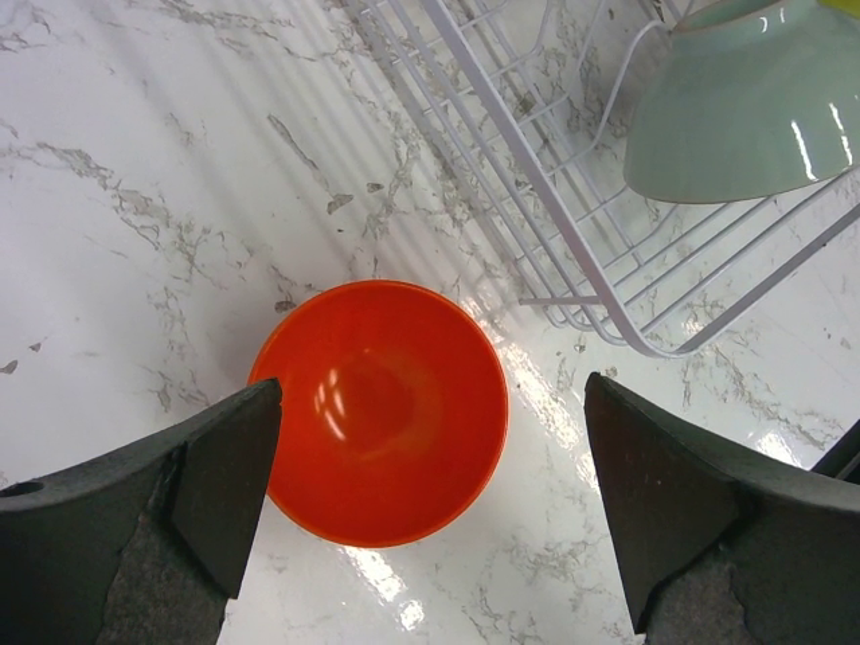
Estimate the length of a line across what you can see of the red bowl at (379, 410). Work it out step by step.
Physical size ≈ 11.3 cm
Edges: (360, 281), (405, 543)
Size in the image = √((405 − 360)² + (543 − 281)²) = 266 px
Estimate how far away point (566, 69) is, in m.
0.316
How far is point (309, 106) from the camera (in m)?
0.279
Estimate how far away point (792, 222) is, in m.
0.350
